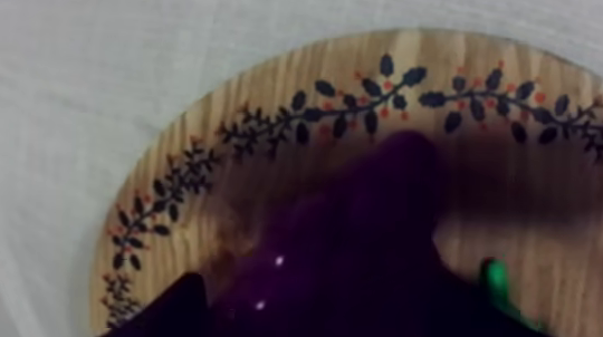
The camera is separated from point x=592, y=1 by 5.2 inches.
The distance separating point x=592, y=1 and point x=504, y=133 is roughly 2.7 inches.
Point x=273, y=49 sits 6.9 inches from the camera.
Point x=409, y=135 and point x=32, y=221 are 9.2 inches apart.
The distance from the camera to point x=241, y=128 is 6.8 inches.
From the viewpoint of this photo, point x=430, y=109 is 5.8 inches away.
